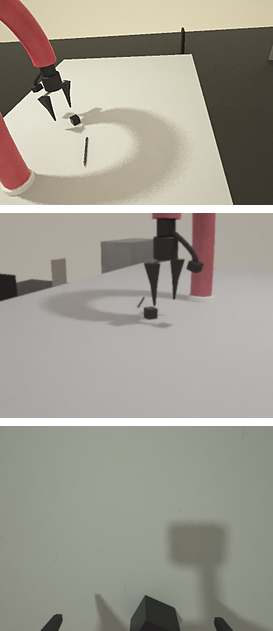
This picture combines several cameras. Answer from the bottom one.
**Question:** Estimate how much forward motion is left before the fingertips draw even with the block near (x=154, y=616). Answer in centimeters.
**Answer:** 2.7

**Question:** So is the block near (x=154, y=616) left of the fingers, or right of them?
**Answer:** right

